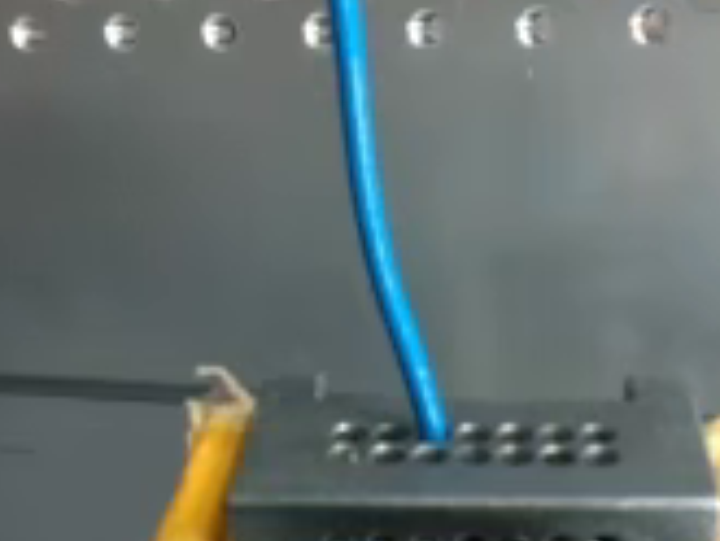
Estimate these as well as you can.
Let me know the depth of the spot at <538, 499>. 10.6cm
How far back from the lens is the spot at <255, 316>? 26.2cm
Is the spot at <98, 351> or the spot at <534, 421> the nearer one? the spot at <534, 421>
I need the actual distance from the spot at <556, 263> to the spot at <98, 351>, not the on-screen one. 9.8cm
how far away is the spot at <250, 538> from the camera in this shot 11.0cm
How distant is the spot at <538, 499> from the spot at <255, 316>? 16.0cm
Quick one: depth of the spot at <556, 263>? 23.9cm
